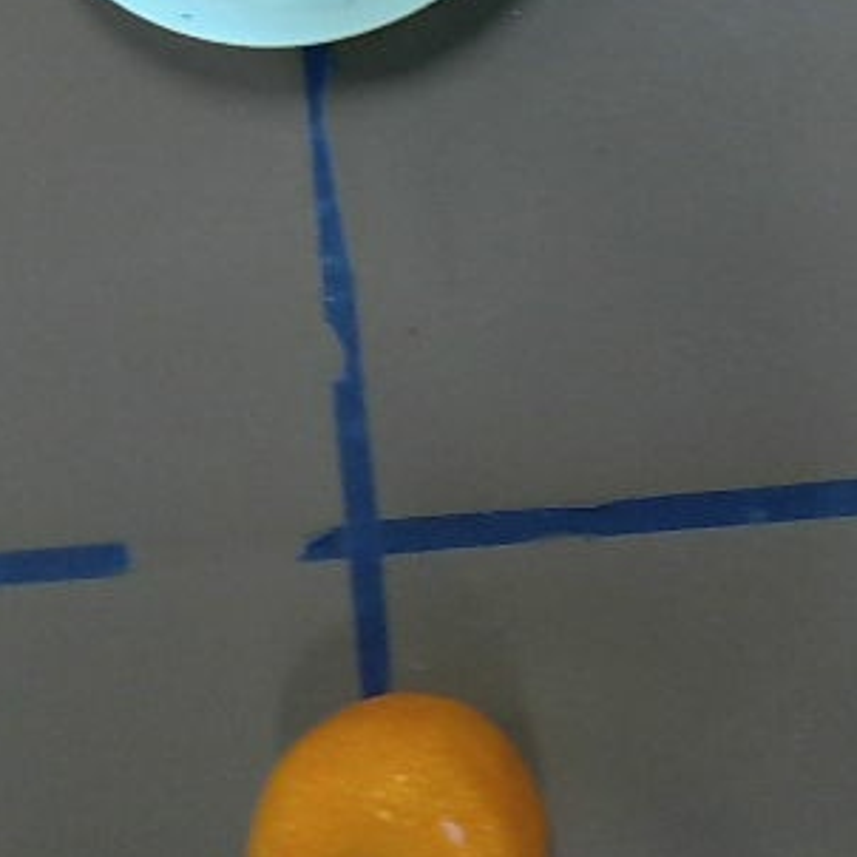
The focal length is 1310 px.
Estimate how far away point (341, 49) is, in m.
0.378
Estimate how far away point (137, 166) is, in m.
0.387
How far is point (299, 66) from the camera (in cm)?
37.9
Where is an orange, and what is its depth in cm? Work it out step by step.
Position in the image: (401, 830)
Endpoints: (251, 838), (546, 838)
Span in the image = 546 − 251 = 295 px
Physical span ≈ 7.3 cm
Depth = focal length × physical span ÷ span in the image = 1310 × 7.3 ÷ 295 = 32.4 cm
